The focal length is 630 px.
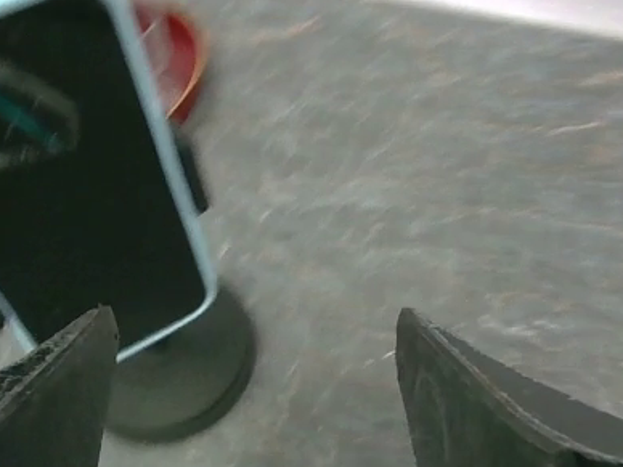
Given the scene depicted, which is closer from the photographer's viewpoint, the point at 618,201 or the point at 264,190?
the point at 618,201

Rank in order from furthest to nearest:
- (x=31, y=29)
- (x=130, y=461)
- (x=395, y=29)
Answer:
(x=395, y=29), (x=130, y=461), (x=31, y=29)

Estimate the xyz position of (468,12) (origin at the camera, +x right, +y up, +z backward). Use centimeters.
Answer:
(14.3, 20.4, -58.8)

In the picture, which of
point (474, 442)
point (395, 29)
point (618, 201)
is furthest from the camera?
point (395, 29)

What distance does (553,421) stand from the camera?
85 mm

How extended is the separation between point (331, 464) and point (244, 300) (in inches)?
4.75

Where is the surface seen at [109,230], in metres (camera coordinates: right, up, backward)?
(-0.070, 0.001, -0.213)

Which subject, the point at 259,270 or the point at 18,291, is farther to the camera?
the point at 259,270

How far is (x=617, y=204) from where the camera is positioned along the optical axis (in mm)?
416

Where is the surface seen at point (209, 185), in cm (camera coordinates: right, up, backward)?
(-7.9, 3.7, -48.0)

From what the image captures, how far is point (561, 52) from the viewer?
0.529 meters

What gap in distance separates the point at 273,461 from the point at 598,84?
374 mm

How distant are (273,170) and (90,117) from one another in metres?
0.299

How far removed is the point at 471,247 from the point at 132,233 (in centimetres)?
25.0

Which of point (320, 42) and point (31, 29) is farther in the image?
point (320, 42)

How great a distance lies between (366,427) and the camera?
337 mm

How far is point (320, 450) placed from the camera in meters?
0.332

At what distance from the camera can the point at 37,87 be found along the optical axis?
0.539 ft

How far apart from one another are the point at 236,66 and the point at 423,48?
16.9cm

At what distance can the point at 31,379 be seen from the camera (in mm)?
98

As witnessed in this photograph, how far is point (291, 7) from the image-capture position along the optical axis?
64.1 centimetres

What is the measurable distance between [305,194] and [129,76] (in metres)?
0.281

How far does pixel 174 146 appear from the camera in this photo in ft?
0.690
